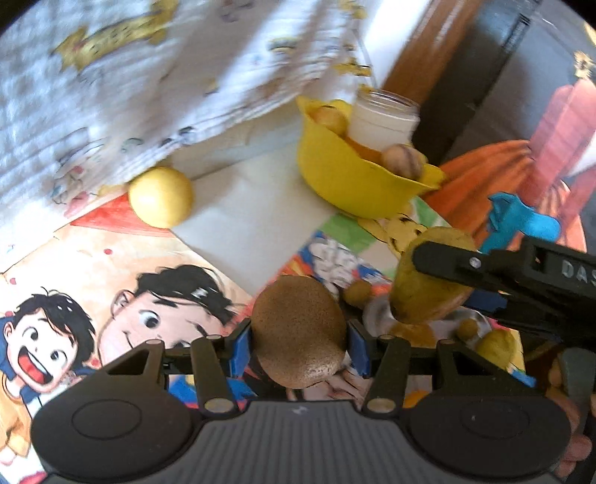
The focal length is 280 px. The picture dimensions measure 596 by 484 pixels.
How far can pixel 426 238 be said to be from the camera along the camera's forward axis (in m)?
0.157

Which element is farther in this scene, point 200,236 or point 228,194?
point 228,194

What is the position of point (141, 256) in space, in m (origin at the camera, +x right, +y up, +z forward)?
(-0.132, 0.001, 0.202)

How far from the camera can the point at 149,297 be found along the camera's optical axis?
18.5 cm

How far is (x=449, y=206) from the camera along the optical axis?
0.646 m

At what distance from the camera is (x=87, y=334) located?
0.473 feet

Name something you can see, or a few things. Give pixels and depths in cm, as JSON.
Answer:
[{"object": "round brown fuzzy fruit", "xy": [298, 330], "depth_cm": 11.9}, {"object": "round yellow lemon", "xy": [161, 196], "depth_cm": 20.1}, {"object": "printed white cloth", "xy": [112, 112], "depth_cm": 11.3}, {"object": "cartoon-picture bench", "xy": [205, 262], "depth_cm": 22.5}]

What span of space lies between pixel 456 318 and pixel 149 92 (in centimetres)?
37.2

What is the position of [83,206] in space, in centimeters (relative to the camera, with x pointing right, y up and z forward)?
(-15.9, 3.8, 15.4)

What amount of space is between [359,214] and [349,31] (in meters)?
0.249

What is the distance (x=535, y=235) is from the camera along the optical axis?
54.3 cm

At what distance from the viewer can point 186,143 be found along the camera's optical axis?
0.673ft

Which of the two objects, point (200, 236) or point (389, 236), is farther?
point (389, 236)

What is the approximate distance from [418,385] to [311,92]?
0.382 metres

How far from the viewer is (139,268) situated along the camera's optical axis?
195 millimetres

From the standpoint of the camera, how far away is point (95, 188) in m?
0.153

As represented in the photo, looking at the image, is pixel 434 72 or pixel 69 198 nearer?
pixel 69 198

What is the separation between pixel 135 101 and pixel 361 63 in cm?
28.8
